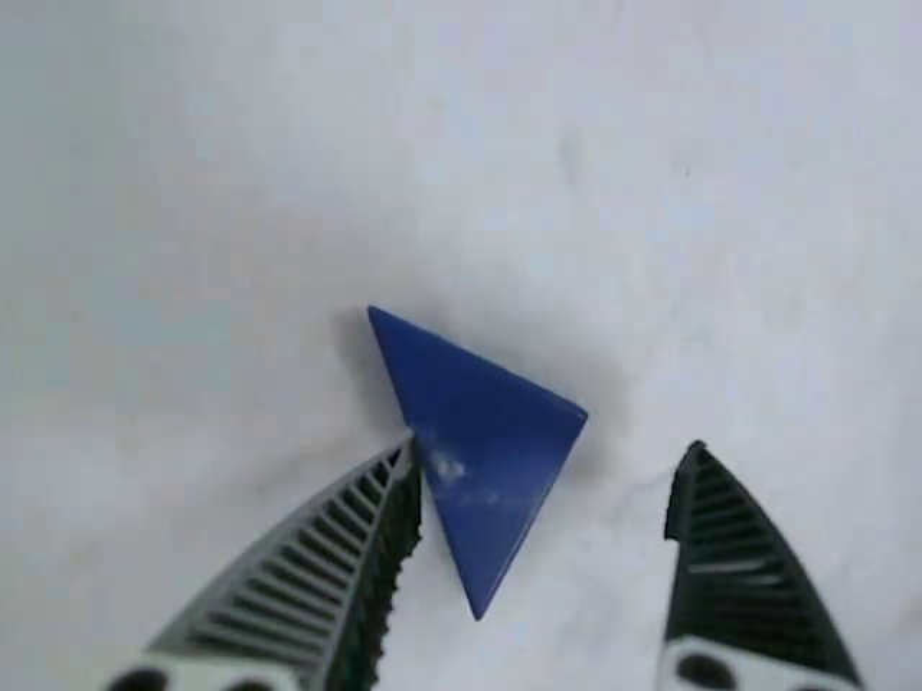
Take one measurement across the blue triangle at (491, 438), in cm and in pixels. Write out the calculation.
Real span ≈ 3.1 cm
Edges: (422, 463), (581, 407)
Apparent span = √((581 − 422)² + (463 − 407)²) = 169 px
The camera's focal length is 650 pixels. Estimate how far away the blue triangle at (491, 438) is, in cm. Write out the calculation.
Distance from the camera = focal length × real span ÷ apparent span = 650 × 3.1 ÷ 169 = 11.9 cm
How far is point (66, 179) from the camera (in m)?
0.118
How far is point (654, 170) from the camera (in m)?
0.123
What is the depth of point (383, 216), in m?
0.121
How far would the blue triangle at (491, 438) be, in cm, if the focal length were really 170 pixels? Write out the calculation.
Distance from the camera = focal length × real span ÷ apparent span = 170 × 3.1 ÷ 169 = 3.1 cm
